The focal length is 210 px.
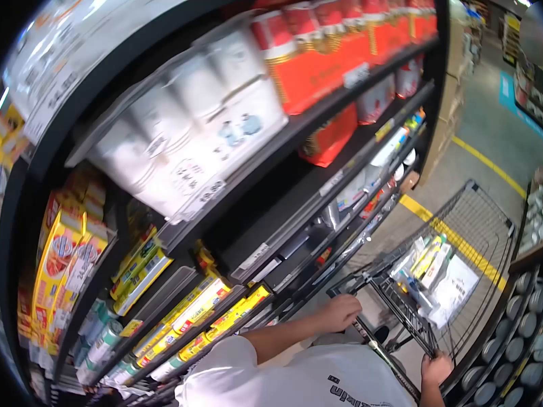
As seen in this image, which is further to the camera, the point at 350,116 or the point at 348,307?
the point at 350,116

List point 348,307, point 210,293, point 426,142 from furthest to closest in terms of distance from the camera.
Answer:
point 426,142, point 210,293, point 348,307

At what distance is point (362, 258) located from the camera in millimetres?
1337

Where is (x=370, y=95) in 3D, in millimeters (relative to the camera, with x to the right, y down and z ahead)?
(327, -376, 584)

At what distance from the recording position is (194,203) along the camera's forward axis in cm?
32.2

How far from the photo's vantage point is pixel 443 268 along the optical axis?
2.320 ft

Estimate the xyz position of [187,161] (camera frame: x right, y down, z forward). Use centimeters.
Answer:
(-12.4, -6.2, 28.6)

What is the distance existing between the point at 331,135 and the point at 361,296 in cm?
108.2

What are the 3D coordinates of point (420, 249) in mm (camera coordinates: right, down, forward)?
(672, 202, 752)

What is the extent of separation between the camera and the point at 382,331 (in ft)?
3.373

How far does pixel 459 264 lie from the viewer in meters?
0.574

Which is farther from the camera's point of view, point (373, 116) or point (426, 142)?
point (426, 142)

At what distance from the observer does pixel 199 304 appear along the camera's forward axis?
534mm

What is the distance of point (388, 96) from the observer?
0.638 metres

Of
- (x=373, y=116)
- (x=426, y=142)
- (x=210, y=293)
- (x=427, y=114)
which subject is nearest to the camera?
(x=210, y=293)

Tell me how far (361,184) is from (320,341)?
605 mm

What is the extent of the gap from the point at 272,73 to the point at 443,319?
0.993m

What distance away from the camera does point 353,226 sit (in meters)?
1.030

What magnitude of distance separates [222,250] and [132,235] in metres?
0.281

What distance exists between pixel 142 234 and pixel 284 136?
424 mm

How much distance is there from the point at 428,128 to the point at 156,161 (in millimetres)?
1289

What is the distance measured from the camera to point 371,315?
3.813 feet

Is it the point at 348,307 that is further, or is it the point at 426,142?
the point at 426,142
